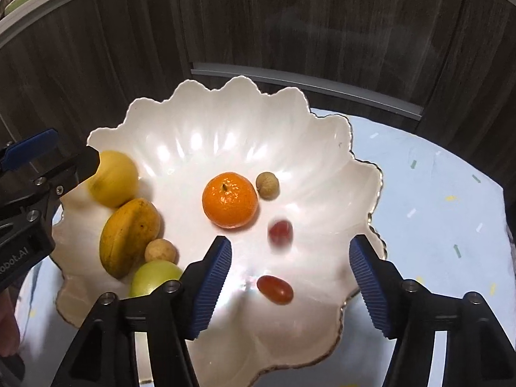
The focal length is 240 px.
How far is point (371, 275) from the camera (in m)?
0.09
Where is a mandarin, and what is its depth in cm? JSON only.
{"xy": [229, 201], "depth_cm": 18.1}
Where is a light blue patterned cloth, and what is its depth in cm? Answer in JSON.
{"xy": [439, 218], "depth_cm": 21.8}
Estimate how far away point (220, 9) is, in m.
0.40
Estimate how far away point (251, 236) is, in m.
0.20
